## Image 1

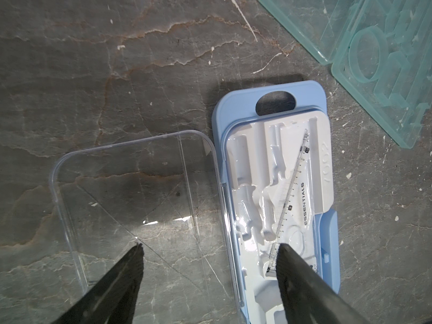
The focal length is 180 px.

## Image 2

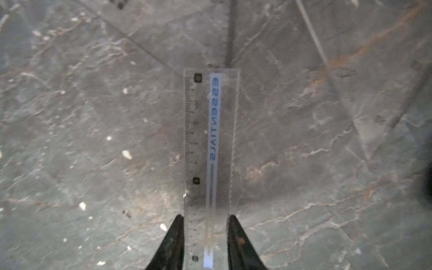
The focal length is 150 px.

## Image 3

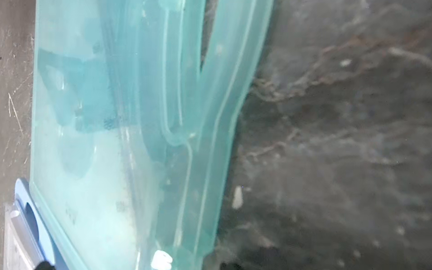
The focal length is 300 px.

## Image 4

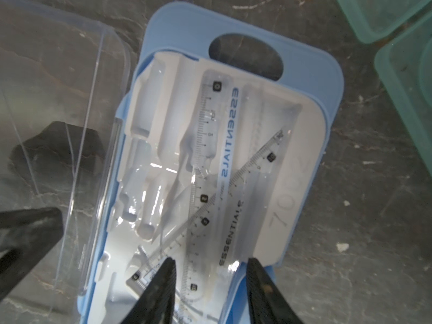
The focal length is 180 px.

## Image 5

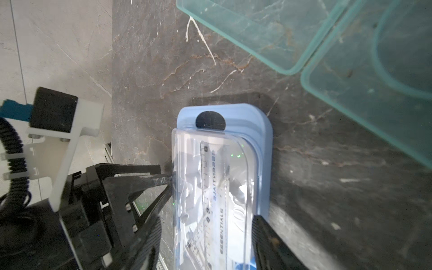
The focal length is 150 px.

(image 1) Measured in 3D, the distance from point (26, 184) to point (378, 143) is 32 cm.
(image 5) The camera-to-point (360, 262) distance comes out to 8 cm.
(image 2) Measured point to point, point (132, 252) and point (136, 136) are 9 cm apart.
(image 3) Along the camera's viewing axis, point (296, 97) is 9 cm out.
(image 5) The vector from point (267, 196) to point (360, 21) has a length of 10 cm.
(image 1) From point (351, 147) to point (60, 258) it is 27 cm.
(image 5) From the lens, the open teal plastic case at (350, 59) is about 7 cm away.
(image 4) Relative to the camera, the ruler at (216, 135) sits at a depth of 9 cm.
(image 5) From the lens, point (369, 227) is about 7 cm away.
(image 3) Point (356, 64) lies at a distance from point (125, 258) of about 13 cm.
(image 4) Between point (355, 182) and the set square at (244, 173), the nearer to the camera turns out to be the set square at (244, 173).
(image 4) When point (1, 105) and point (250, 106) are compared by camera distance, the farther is point (1, 105).
